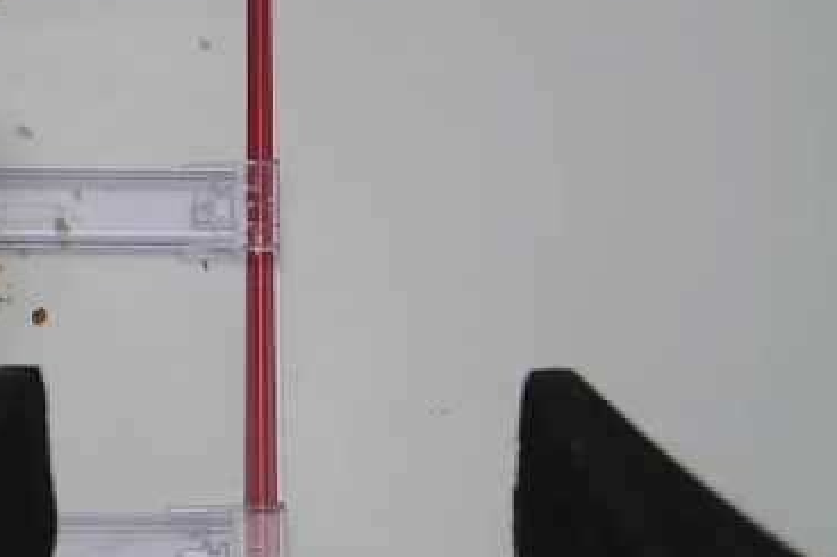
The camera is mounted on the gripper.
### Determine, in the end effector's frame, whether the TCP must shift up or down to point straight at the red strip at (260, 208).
Down

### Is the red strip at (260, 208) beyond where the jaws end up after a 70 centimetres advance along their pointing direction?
No

